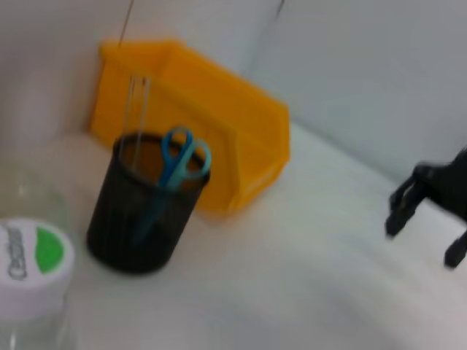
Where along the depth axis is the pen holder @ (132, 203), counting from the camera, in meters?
0.348 m

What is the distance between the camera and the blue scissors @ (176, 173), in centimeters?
38.3 cm

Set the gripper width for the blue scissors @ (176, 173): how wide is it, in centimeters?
4.5 cm

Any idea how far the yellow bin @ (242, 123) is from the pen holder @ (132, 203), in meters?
0.253 m

